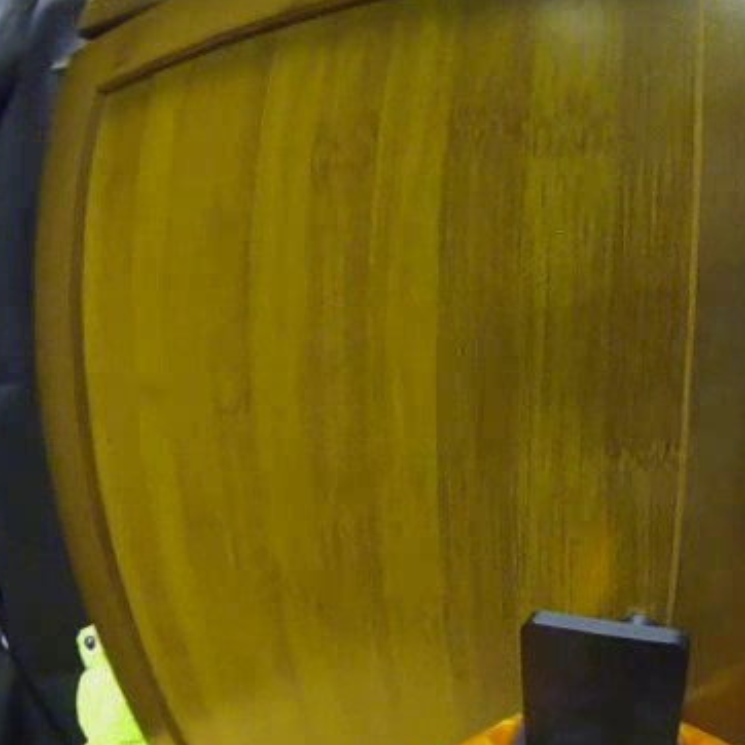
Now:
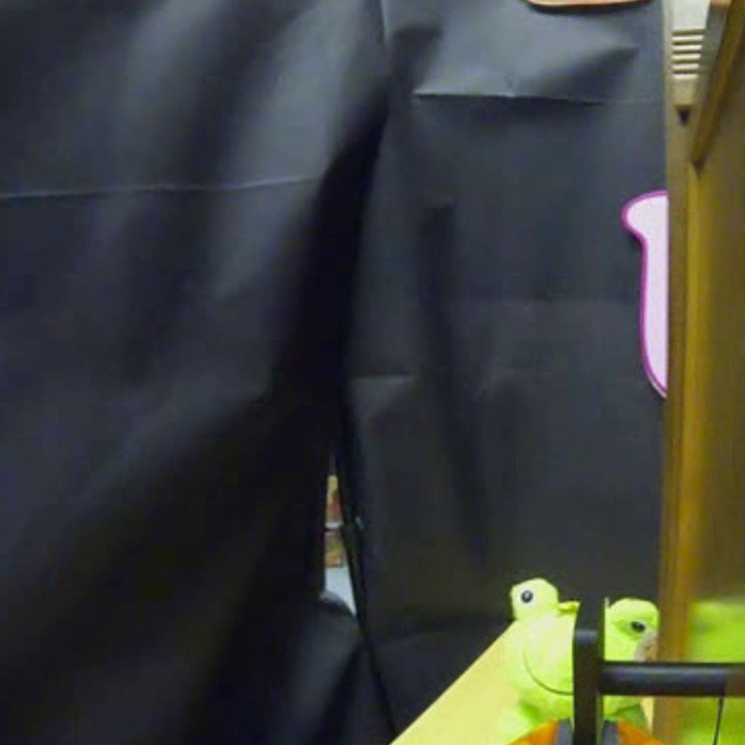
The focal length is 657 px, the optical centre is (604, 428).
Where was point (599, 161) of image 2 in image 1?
hidden
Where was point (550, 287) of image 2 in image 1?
hidden
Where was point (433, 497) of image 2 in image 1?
[46, 520]
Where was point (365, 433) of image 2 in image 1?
out of view
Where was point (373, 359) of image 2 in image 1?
out of view
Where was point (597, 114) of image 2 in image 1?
hidden
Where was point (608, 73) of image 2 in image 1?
hidden
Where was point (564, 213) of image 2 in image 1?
hidden
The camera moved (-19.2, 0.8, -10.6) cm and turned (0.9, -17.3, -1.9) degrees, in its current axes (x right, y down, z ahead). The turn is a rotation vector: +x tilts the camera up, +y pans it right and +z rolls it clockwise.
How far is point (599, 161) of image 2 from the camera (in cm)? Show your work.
In image 1: hidden, so can't triangulate
Depth ≈ 66.3 cm
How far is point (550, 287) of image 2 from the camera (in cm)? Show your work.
In image 1: hidden, so can't triangulate
Depth ≈ 69.6 cm
